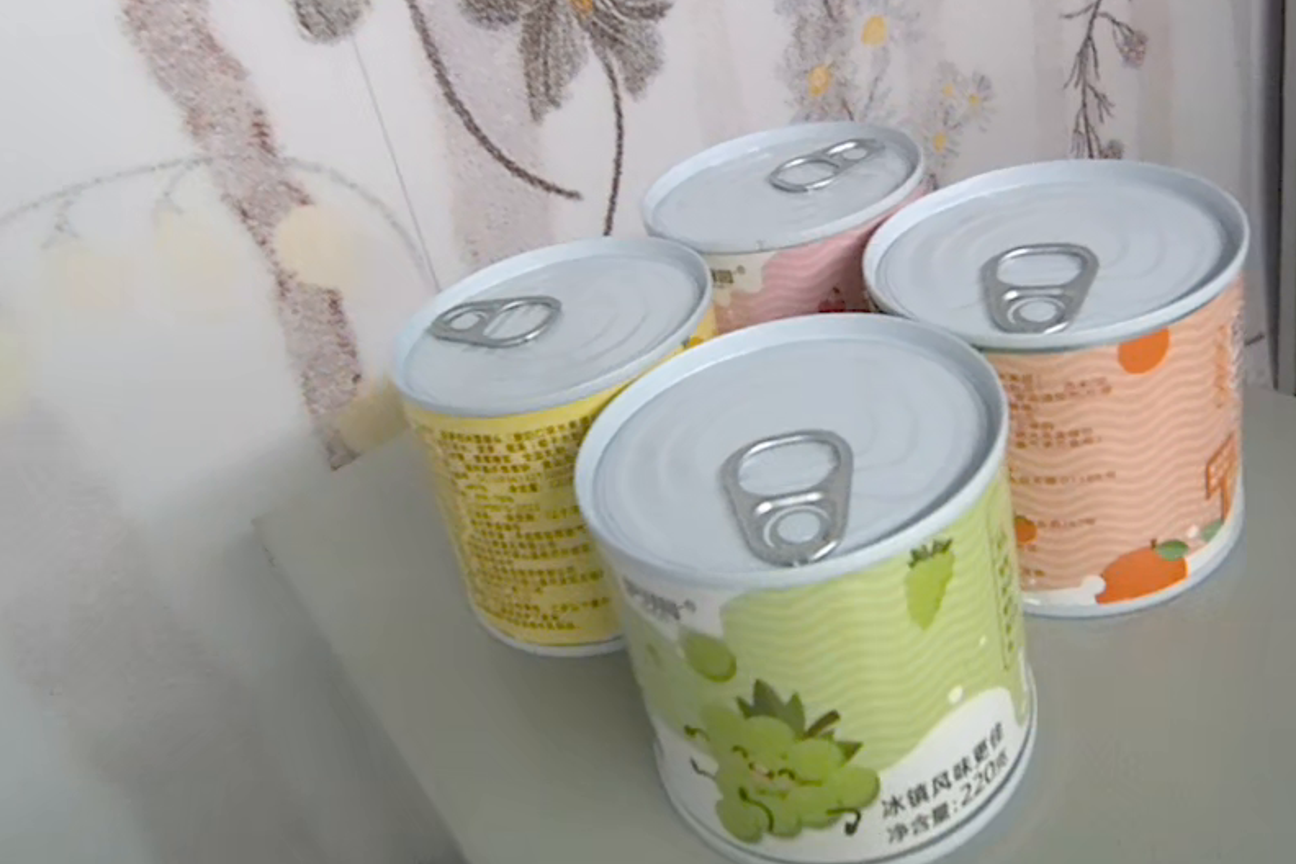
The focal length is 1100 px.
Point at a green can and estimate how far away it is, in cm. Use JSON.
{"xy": [828, 622], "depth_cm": 16.2}
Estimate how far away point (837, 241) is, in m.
0.26
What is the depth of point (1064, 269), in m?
0.22
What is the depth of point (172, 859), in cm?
43.8
